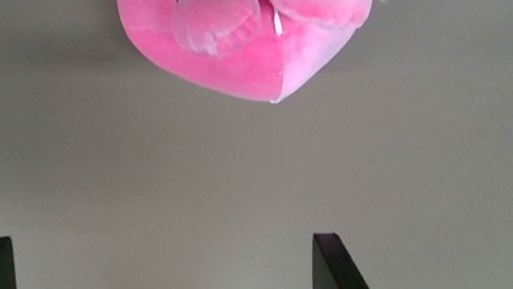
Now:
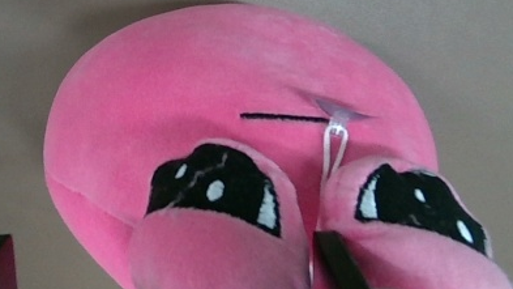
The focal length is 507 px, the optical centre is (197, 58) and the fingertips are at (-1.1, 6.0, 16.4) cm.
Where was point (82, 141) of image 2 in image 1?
[138, 0]
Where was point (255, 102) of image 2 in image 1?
out of view
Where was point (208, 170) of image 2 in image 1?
out of view
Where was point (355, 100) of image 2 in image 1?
out of view
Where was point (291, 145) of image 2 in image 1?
out of view
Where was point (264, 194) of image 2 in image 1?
out of view
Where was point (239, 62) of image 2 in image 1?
out of view
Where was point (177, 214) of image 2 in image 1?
out of view
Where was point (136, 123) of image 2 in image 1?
out of view
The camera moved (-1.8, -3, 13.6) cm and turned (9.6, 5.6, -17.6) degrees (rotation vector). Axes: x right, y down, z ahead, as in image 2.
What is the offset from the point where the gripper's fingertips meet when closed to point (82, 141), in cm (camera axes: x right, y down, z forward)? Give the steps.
In image 1: (138, 0)
Lens distortion: small
Without the rotation = (138, 0) rotated by (-9.6, -5.6, 17.6) degrees = (96, 61)
Disparity in y = 61 - 141 = -80 px
Pixels from centre = 61 - 58 = 3 px
Depth = (focal length * move down - pixels from centre * move ahead) / disparity = (507 * (-3) - 3 * 13.6) / (-80) = (-1521 - 40.8) / (-80) = -1561.8 / (-80) = 19.5 cm
Right of the camera = (x - centre x) * depth / focal length = (82 - 197) * 19.5 / 507 = -4.4 cm
Down from the camera = (y - centre y) * depth / focal length = (141 - 58) * 19.5 / 507 = 3.2 cm
Offset = (right, down, depth) - fingertips = (-4.4, 3.2, 19.5) - (-1.1, 6.0, 16.4) = (-3.3, -2.8, 3.1) cm
If I closed now, would that point be between the fingertips? no
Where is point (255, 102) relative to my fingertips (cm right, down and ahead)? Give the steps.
In image 1: out of view, so can't triangulate
Estimated depth ≈ 18.3 cm
Right of the camera = (x - centre x) * depth / focal length = (255 - 197) * 18.3 / 507 = 2.1 cm
Down from the camera = (y - centre y) * depth / focal length = (102 - 58) * 18.3 / 507 = 1.6 cm
Offset = (right, down, depth) - fingertips = (2.1, 1.6, 18.3) - (-1.1, 6.0, 16.4) = (3.2, -4.4, 1.9) cm
If I closed now, would that point be between the fingertips? no
